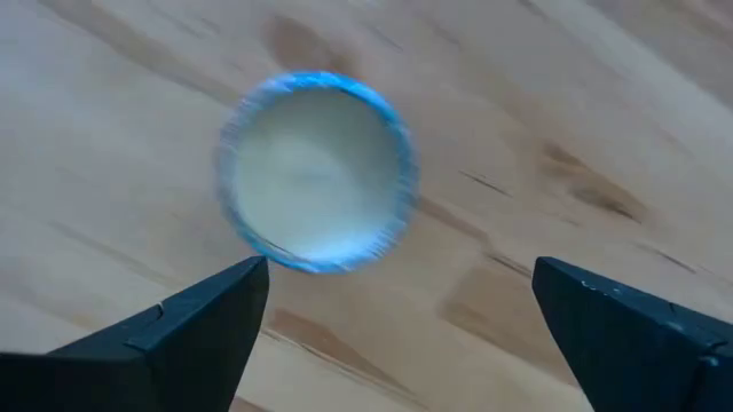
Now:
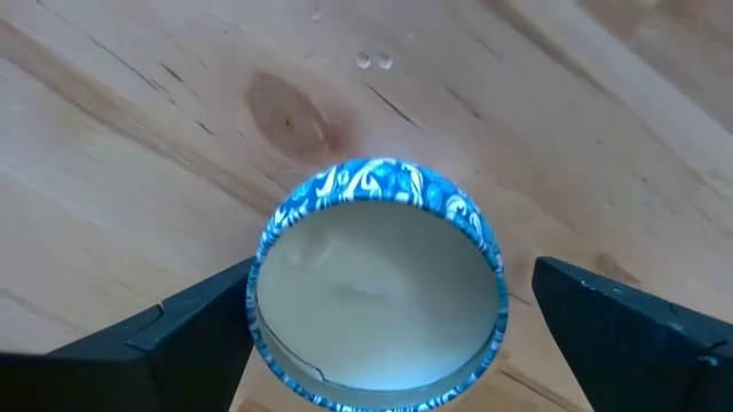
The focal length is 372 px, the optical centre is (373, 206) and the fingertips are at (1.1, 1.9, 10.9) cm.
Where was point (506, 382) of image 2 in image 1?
[492, 264]
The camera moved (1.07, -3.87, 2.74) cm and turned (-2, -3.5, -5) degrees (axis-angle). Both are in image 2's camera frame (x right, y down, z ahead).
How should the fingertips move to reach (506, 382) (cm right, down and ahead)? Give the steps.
Same point in image 1: (492, 264)
Lens distortion: small
Corrected for the turn = (492, 264) rotated by (2, 3.5, 5) degrees = (512, 263)
Parallax in y = 263 - 382 = -119 px
Pixels from centre = 263 - 206 = 57 px
Depth = (focal length * move down - pixels from centre * move ahead) / parallax = (372 * (-3.87) - 57 * 2.74) / (-119) = (-1439.64 - 156.18) / (-119) = -1595.82 / (-119) = 13.4 cm
Right of the camera = (x - centre x) * depth / focal length = (506 - 373) * 13.4 / 372 = 4.8 cm
Down from the camera = (y - centre y) * depth / focal length = (382 - 206) * 13.4 / 372 = 6.3 cm
From the fingertips = (right, down, depth) - fingertips = (4.8, 6.3, 13.4) - (1.1, 1.9, 10.9) = (3.7, 4.4, 2.5) cm
Between the fingers? no
